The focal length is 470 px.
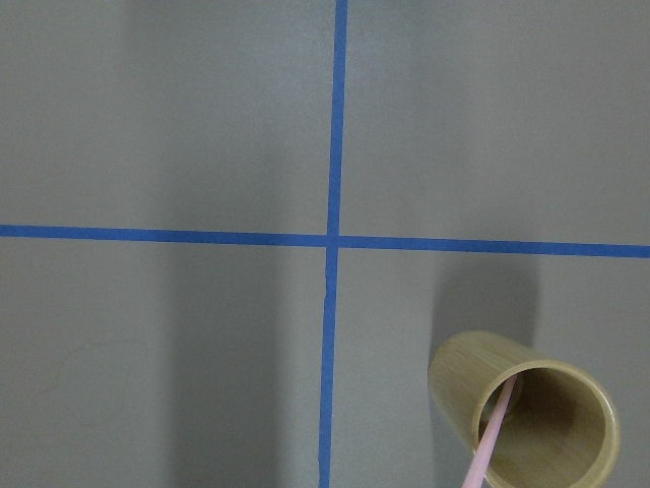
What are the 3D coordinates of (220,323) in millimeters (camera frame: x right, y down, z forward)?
(-88, 68, 391)

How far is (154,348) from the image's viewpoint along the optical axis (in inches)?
15.45

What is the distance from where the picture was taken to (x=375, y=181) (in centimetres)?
39.1

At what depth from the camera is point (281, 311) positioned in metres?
0.39

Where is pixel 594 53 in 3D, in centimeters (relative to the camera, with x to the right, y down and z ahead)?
(22.3, -15.7, 38.9)

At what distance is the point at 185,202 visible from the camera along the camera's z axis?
1.297 feet

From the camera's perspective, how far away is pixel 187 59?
0.40 meters

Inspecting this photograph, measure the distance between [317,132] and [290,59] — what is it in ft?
0.22

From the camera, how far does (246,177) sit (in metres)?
0.40

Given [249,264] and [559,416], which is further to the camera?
[249,264]

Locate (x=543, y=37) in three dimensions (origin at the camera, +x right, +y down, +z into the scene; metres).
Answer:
(0.181, -0.171, 0.390)

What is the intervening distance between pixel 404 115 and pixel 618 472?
1.111 feet

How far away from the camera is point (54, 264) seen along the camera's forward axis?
0.40 m

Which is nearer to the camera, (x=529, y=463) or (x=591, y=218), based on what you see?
(x=529, y=463)

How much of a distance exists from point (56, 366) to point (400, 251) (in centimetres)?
30.5

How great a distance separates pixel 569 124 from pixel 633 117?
5.3cm

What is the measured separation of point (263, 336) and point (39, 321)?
0.19 metres

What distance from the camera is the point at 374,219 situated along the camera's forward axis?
39.0 centimetres

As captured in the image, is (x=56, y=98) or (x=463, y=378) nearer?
(x=463, y=378)

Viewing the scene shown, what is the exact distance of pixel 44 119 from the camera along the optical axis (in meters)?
0.40

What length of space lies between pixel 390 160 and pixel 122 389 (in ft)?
0.97
